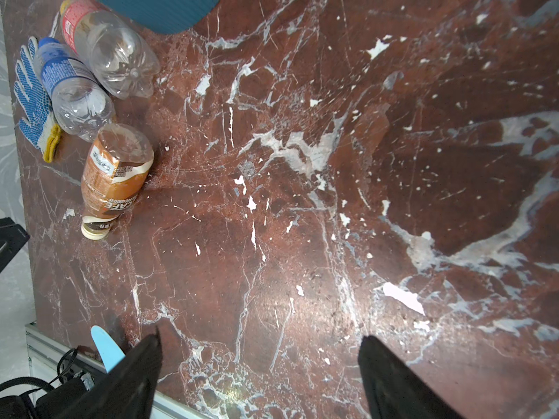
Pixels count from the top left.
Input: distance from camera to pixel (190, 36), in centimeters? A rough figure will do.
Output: 24 centimeters
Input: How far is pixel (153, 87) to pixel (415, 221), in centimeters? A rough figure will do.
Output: 29 centimeters
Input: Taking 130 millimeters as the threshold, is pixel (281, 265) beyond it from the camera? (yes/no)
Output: yes
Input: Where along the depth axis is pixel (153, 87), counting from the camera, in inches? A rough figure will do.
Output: 10 inches
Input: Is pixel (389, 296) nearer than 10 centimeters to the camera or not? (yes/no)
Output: no
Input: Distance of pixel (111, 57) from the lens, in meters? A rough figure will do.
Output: 0.21 meters
